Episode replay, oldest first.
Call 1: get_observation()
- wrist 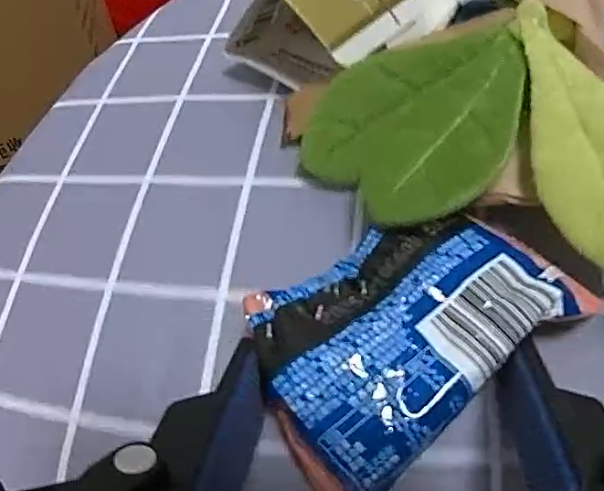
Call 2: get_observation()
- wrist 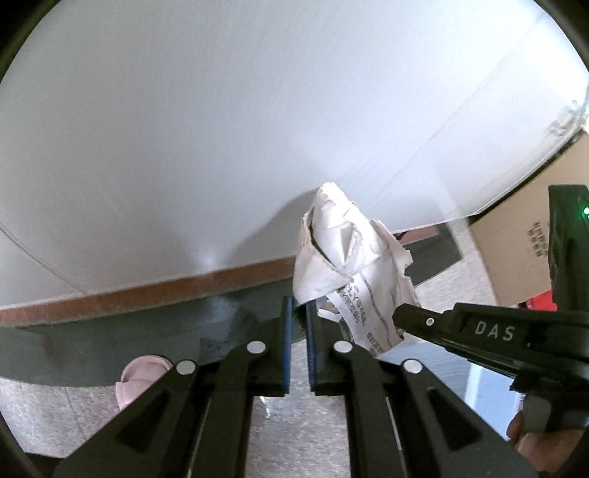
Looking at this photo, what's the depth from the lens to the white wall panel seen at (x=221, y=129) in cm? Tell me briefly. 10.6 cm from the camera.
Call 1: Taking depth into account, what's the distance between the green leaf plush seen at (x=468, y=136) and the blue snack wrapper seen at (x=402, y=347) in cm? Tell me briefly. My estimate is 5.4 cm.
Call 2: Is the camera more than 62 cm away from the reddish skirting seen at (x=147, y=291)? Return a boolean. False
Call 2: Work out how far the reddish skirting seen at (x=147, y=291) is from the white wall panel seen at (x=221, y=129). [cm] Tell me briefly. Around 29.9 cm, point to point.
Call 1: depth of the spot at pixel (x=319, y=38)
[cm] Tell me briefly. Roughly 15.3 cm.
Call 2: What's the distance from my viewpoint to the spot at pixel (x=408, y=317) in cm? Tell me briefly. It's roughly 14.6 cm from the lens.
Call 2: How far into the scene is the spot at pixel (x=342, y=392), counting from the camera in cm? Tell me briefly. Looks like 6.4 cm.
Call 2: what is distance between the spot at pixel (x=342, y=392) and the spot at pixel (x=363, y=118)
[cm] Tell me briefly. About 15.3 cm apart.
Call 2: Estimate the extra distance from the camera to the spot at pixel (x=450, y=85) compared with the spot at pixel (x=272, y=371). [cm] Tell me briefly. My estimate is 3.4 cm.
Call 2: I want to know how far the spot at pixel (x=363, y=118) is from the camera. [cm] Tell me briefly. 12.9 cm or so.
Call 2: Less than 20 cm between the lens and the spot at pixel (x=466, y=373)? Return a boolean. False
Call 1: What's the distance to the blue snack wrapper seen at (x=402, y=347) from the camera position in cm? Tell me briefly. I'd say 10.9 cm.
